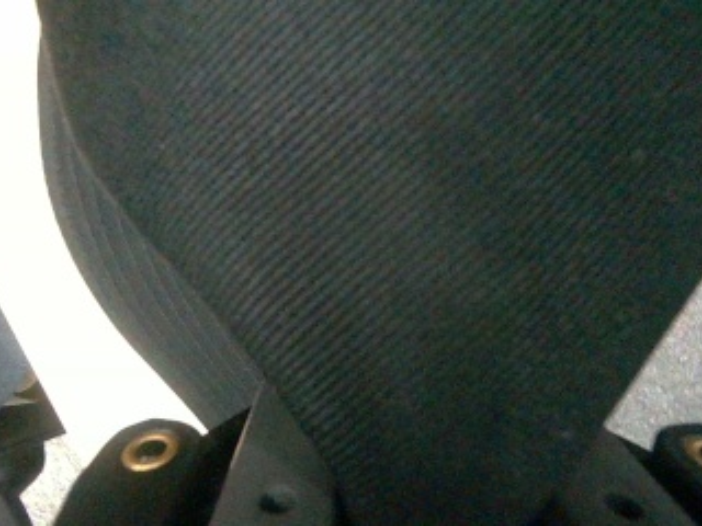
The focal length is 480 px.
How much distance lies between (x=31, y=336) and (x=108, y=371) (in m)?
0.066

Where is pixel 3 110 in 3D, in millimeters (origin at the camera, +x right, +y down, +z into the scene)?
(-286, -125, 378)

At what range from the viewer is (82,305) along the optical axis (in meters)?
0.375

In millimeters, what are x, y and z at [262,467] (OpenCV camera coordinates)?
(-12, 28, 64)

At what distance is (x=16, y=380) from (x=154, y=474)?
469mm

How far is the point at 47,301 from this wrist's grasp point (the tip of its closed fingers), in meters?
0.359

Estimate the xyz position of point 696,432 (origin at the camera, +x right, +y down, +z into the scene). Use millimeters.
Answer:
(48, 24, 68)

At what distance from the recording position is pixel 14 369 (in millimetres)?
419

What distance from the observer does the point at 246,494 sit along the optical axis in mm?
60

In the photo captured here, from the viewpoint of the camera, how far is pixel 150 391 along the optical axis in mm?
376

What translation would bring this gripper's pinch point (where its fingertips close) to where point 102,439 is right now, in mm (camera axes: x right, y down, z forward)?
(-201, 133, 255)

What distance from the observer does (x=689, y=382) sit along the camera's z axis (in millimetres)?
1128

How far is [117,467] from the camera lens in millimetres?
62

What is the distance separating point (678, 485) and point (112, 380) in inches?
15.45

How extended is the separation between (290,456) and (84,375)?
37.1 cm

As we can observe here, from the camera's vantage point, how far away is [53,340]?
1.210ft

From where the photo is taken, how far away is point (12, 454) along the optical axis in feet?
1.685

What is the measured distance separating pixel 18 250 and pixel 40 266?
2.1cm

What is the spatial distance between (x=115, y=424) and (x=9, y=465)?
267 millimetres

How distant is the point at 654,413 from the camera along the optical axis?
3.644ft

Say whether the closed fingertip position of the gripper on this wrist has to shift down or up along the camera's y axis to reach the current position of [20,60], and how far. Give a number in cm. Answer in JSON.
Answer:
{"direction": "up", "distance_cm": 17.5}
